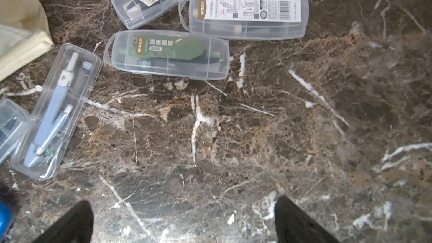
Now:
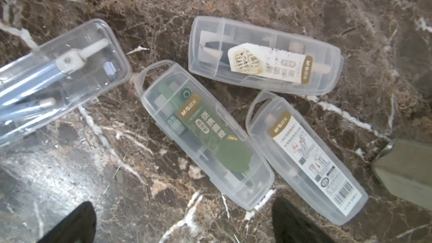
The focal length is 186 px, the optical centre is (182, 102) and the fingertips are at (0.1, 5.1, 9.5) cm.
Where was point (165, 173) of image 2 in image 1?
[163, 100]
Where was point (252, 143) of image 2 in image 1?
[196, 33]
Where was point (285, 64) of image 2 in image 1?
out of view
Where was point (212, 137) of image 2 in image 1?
[166, 49]
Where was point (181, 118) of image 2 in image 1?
[141, 54]
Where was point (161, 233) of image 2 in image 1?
[189, 139]
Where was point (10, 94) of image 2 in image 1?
[47, 119]
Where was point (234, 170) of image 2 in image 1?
[195, 58]
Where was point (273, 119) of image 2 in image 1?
[196, 9]
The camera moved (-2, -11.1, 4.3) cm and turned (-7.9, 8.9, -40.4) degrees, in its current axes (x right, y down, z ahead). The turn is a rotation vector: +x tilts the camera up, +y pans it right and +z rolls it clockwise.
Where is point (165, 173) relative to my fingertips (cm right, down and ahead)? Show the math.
Match in image 1: (163, 100)
Lens distortion: small
Without the rotation = (163, 100) rotated by (7.9, -8.9, 40.4) degrees = (150, 53)
Parallax in y = 53 − 173 = -120 px
Pixels from centre = 53 − 102 = -49 px
Depth = (focal length × move down − pixels from centre × move ahead) ÷ parallax = (186 × (-11.1) − (-49) × 4.3) ÷ (-120) = (-2064.6 − (-210.7)) ÷ (-120) = -1853.9 ÷ (-120) = 15.4 cm
Right of the camera ≈ -1.4 cm
Down from the camera ≈ 5.4 cm
Offset = (right, down, depth) − fingertips = (-1.4, 5.4, 15.4) − (0.1, 5.1, 9.5) = (-1.5, 0.3, 5.9) cm
Would closing now pinch that exact spot? no
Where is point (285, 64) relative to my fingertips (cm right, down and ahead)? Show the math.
Match in image 1: out of view, so can't triangulate
Estimated depth ≈ 14.9 cm
Right of the camera ≈ 8.3 cm
Down from the camera ≈ -2.8 cm
Offset = (right, down, depth) − fingertips = (8.3, -2.8, 14.9) − (0.1, 5.1, 9.5) = (8.2, -7.9, 5.4) cm
Would closing now pinch that exact spot? no
